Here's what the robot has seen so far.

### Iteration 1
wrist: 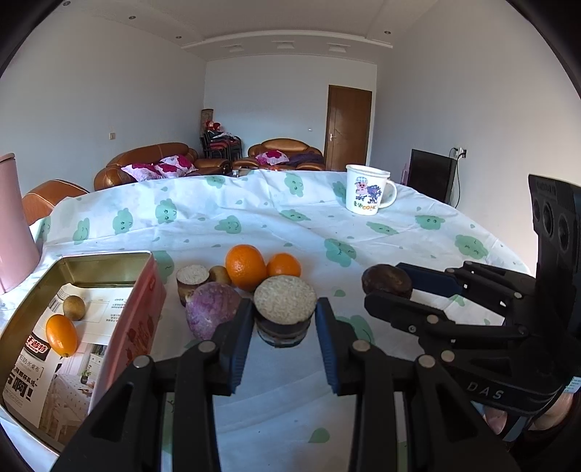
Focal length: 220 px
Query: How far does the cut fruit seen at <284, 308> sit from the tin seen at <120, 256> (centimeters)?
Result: 18.4 cm

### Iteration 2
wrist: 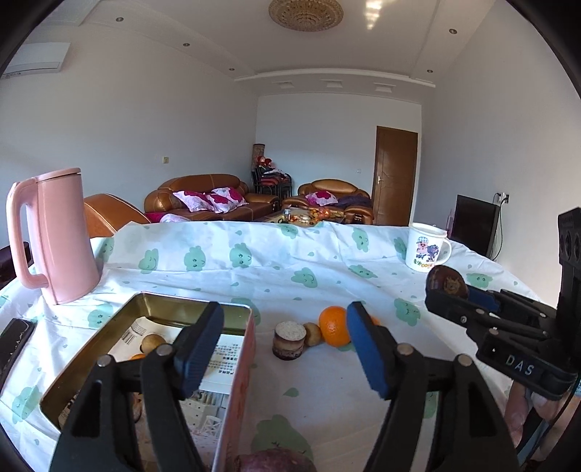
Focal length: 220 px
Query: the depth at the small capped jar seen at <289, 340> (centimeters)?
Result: 20.4 cm
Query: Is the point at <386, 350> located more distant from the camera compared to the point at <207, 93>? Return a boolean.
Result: False
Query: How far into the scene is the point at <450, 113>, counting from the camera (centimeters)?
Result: 207.2 cm

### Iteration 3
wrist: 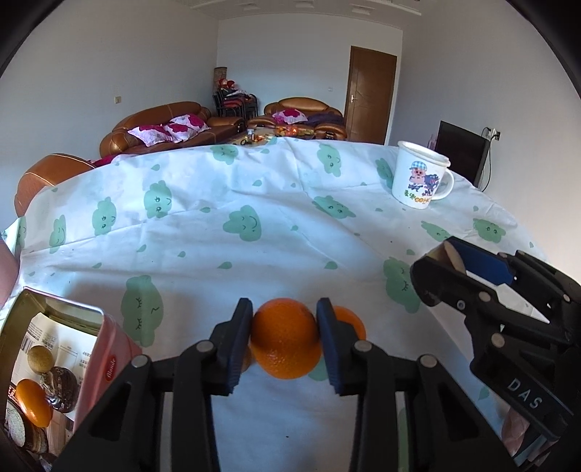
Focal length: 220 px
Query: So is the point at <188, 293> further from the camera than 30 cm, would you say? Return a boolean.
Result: False
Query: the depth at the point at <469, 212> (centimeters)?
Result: 28.9 cm
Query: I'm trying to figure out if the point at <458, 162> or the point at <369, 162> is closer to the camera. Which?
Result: The point at <369, 162>

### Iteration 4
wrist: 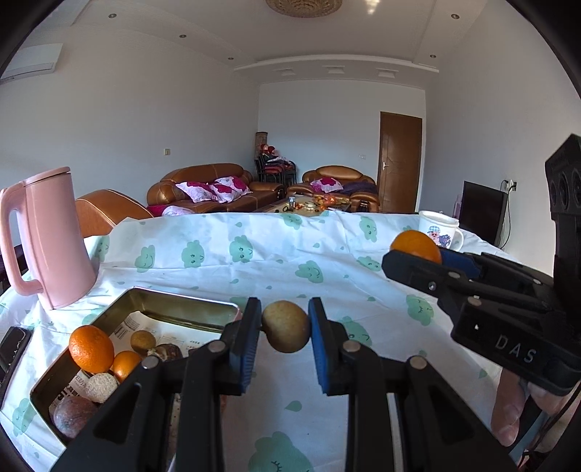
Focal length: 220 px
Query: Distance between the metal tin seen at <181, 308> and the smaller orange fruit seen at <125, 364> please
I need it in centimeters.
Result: 9.6 cm

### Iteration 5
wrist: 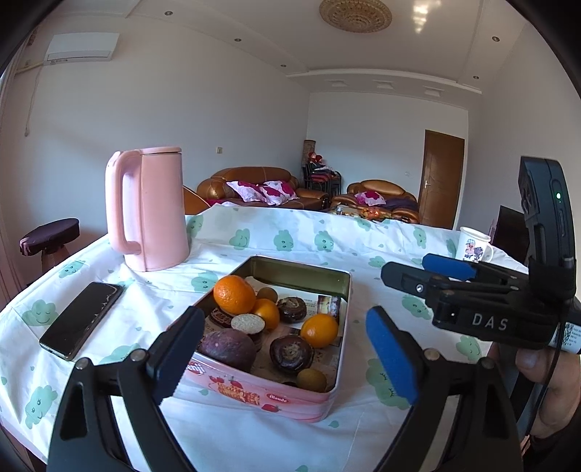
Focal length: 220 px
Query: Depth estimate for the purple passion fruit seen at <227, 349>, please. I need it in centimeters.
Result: 15.6 cm
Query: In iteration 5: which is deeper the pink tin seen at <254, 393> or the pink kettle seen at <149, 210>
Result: The pink kettle
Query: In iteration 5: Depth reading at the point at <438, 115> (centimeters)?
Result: 300.8 cm
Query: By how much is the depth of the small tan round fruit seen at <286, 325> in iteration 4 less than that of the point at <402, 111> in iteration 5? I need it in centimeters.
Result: 327.0 cm
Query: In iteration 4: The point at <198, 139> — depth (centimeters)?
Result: 290.4 cm
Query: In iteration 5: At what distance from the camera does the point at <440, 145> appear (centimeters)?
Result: 321.0 cm
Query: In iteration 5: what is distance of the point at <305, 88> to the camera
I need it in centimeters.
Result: 390.7 cm
